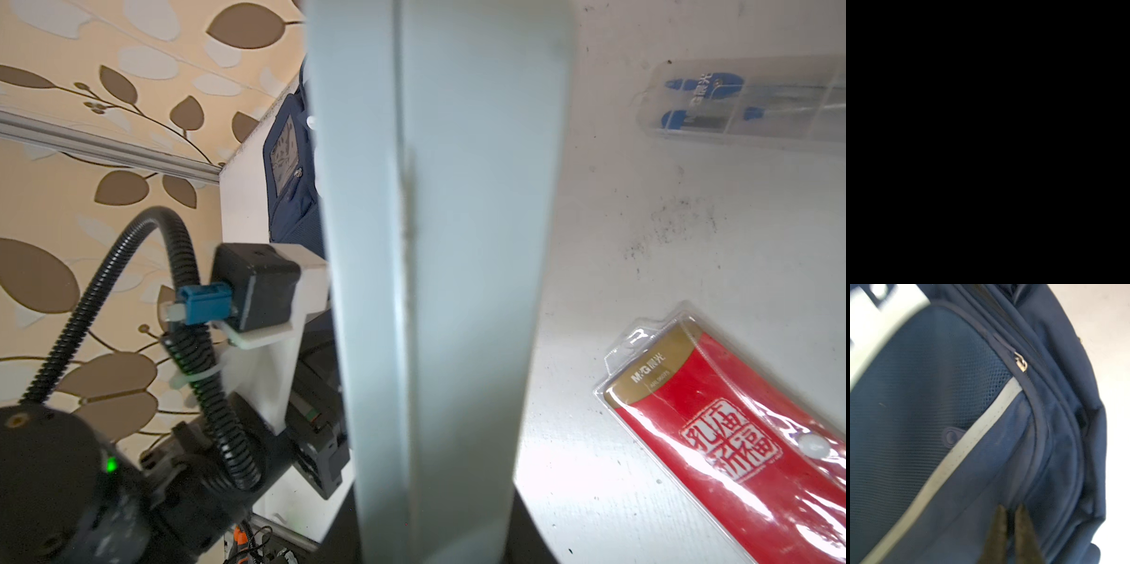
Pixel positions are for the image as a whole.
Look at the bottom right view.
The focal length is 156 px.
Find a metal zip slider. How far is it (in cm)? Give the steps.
Pixel: (1020, 361)
Edges: (1014, 353), (1026, 369)
Span in pixels = sqrt((1026 - 1014)^2 + (369 - 353)^2) = 20 px
Physical span: about 1.4 cm
Depth = focal length * physical span / span in pixels = 156 * 1.4 / 20 = 10.9 cm
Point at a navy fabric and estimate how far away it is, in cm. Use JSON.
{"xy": [909, 441], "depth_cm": 12.5}
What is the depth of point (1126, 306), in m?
0.16
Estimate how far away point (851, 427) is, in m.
0.14
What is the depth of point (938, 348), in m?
0.12
